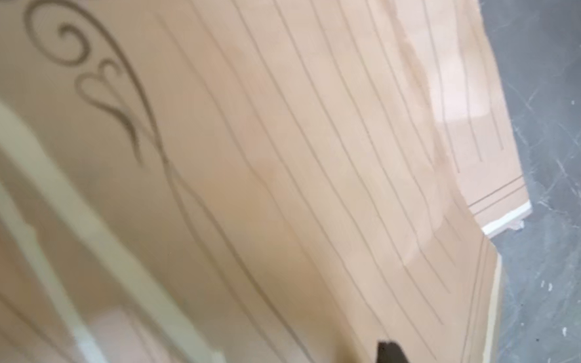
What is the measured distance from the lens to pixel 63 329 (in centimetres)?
10.6

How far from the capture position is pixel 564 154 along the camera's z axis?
0.262m

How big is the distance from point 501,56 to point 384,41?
125mm

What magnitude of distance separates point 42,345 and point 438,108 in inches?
5.57

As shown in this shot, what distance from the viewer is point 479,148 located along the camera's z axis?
0.650 feet

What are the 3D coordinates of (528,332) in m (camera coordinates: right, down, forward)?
(0.139, 0.080, 0.262)

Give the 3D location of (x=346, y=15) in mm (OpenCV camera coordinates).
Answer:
(15, -42, 111)

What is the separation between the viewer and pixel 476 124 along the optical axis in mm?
189

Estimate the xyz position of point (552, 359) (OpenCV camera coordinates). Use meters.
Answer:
(0.163, 0.101, 0.281)

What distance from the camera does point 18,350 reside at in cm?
10.1

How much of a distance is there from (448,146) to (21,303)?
0.496 ft

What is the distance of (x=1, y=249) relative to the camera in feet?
0.313

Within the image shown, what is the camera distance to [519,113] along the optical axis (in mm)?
232

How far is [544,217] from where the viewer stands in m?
0.257

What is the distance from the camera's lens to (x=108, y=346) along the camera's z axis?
0.111 metres
